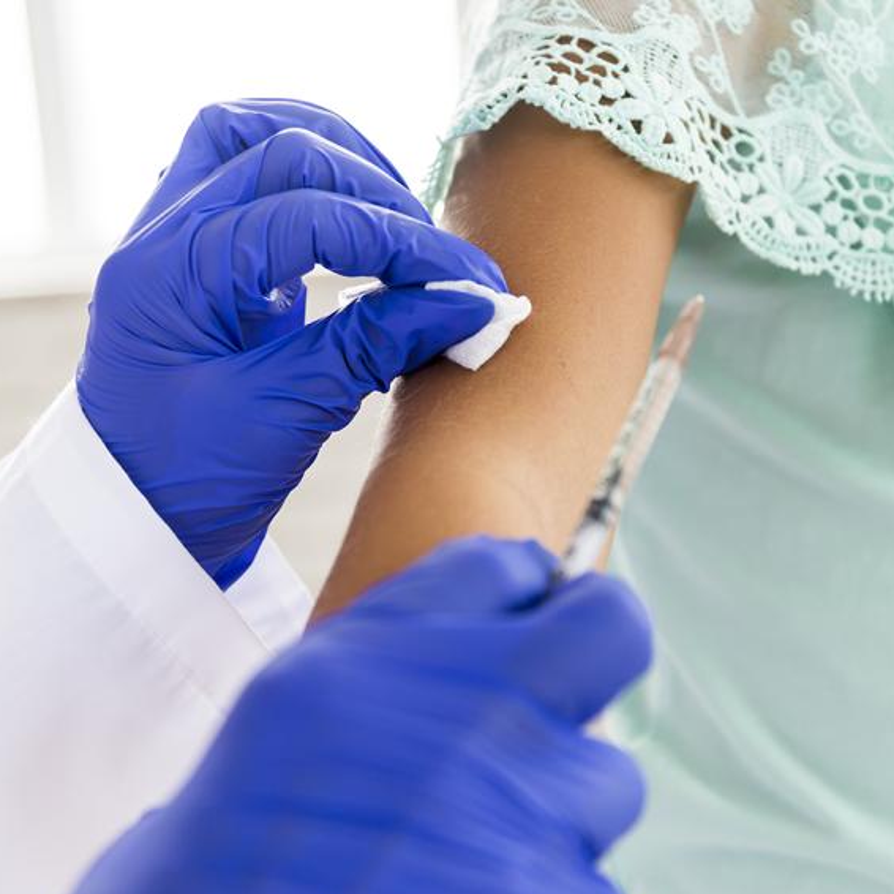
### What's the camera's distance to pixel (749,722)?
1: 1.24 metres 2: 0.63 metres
2

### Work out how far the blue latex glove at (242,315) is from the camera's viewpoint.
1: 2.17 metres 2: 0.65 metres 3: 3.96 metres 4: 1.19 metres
2

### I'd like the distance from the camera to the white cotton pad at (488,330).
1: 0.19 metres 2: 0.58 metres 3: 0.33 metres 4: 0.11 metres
2

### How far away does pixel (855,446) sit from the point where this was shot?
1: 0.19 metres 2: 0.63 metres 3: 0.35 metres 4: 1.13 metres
2

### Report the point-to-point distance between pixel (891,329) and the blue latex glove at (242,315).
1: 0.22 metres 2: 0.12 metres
1

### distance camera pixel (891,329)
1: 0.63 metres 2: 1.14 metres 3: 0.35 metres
1

